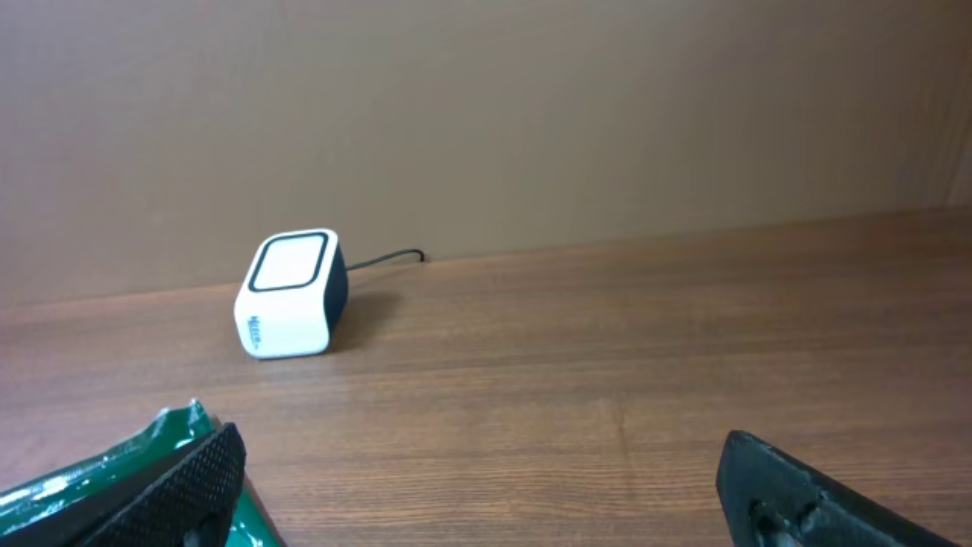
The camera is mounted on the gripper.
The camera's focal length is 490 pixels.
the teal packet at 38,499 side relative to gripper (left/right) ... left
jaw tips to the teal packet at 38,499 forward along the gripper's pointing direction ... 16.1cm
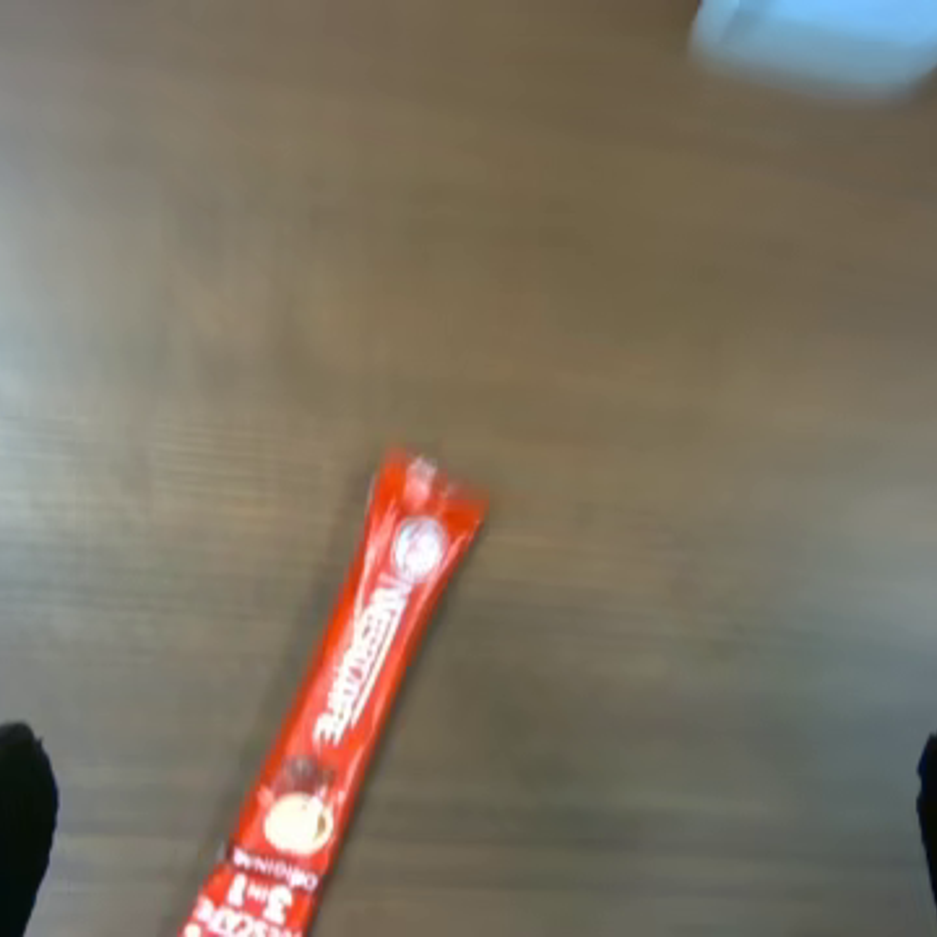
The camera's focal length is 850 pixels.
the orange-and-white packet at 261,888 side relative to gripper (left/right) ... left
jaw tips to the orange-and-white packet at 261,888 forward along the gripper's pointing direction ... 8.7cm
